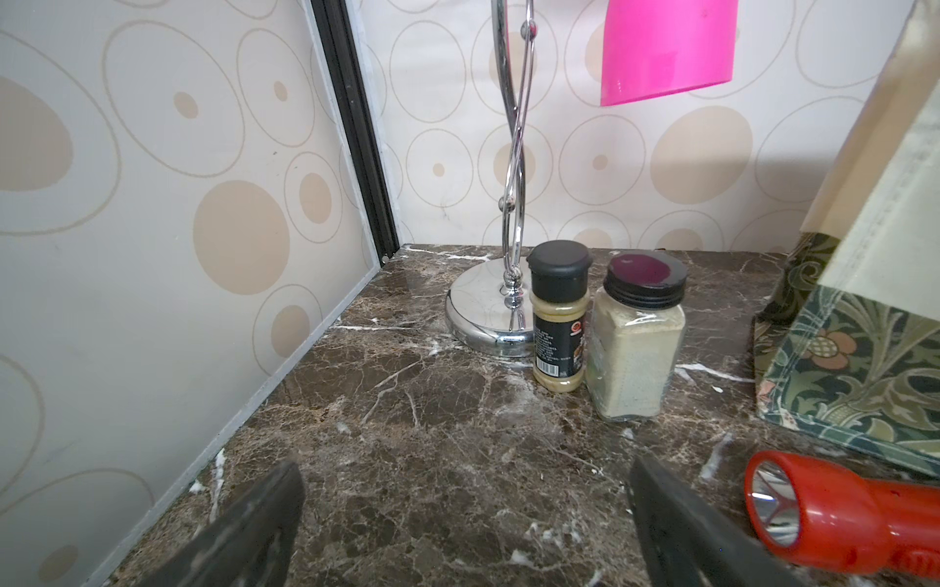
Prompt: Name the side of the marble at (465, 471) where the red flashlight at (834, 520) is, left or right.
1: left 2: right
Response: 2

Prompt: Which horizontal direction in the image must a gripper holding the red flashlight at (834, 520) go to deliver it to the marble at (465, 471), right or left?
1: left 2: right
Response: 1

